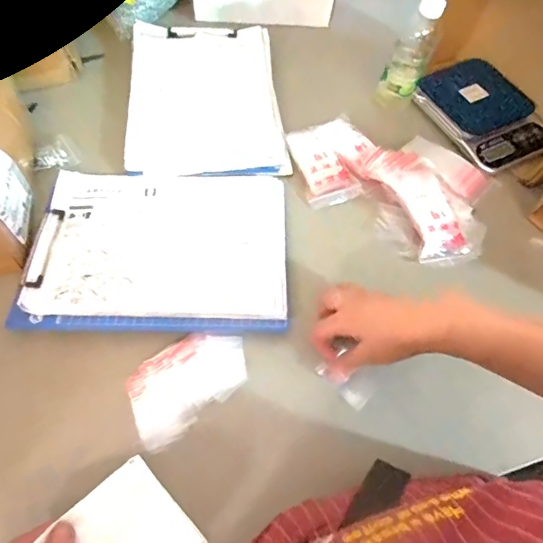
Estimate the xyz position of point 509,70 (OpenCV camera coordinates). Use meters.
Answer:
(0.379, -0.321, 0.696)

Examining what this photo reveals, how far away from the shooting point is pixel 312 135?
0.648m

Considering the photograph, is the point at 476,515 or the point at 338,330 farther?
the point at 338,330

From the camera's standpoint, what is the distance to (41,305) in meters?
0.487

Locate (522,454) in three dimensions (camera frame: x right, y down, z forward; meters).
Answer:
(0.265, 0.193, 0.460)

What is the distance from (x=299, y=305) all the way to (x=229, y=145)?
0.895ft

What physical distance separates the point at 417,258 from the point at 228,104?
368 millimetres

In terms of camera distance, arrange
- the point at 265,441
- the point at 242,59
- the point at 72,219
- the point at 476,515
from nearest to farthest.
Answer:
the point at 476,515, the point at 265,441, the point at 72,219, the point at 242,59

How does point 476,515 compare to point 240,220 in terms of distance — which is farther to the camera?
point 240,220

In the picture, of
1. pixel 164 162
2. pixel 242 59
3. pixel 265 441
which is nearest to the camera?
pixel 265 441

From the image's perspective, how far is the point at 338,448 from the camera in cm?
45.3

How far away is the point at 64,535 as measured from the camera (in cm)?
36.8

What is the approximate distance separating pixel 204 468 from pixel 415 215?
15.85 inches

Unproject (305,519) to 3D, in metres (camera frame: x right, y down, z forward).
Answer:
(0.025, 0.180, 0.318)

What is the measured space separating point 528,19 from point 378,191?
1.034 ft

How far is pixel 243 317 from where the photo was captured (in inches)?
19.56

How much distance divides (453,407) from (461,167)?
0.356 m

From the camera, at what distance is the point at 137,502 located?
38.5cm

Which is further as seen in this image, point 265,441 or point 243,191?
point 243,191

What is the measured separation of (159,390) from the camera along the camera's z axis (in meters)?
0.455

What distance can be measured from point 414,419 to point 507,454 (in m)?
0.104

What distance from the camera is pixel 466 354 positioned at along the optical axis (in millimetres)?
402

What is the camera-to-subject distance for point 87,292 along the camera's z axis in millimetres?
500
